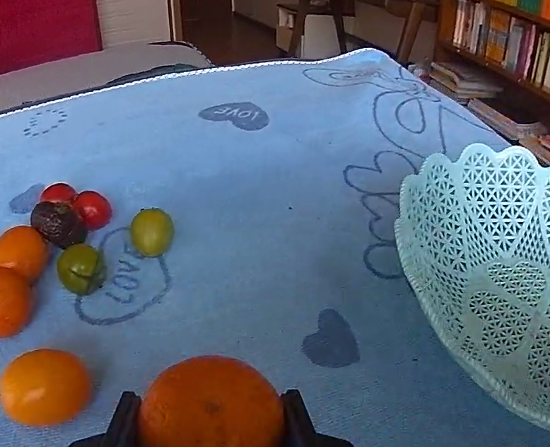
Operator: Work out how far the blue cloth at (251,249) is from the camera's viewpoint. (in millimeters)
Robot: ~275mm
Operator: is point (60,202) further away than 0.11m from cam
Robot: yes
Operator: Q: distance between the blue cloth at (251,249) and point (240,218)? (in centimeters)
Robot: ~3.2cm
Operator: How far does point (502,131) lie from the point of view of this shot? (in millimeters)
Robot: ~1533mm
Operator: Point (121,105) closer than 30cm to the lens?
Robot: no
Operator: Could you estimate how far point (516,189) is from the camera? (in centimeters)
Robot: ~28.1cm
